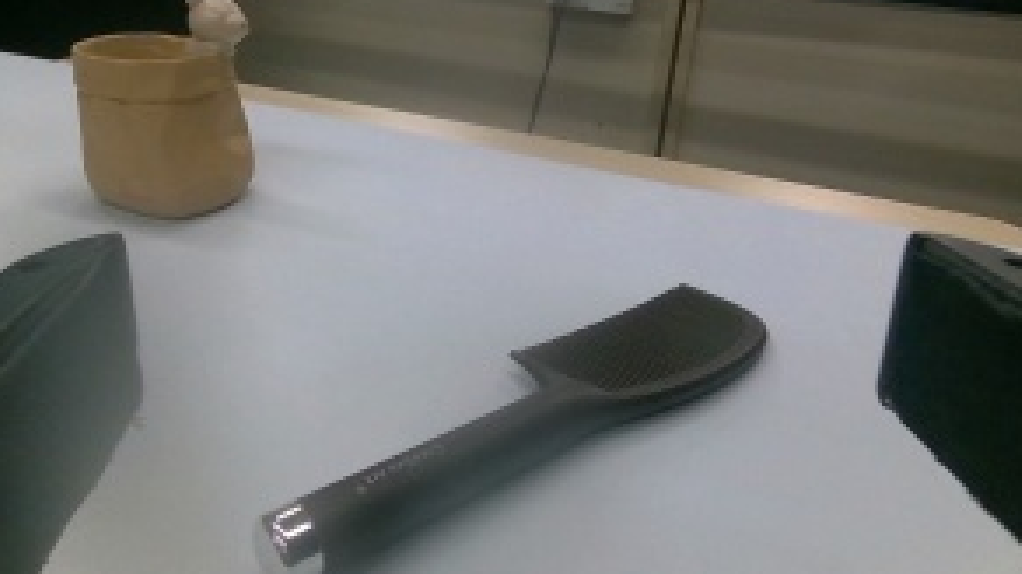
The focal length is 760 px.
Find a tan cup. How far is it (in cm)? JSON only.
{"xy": [166, 131], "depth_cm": 35.7}
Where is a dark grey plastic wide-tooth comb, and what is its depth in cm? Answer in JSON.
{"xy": [673, 348], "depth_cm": 28.1}
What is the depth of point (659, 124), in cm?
156.5
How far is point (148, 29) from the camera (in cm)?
146.8
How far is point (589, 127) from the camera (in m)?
1.623
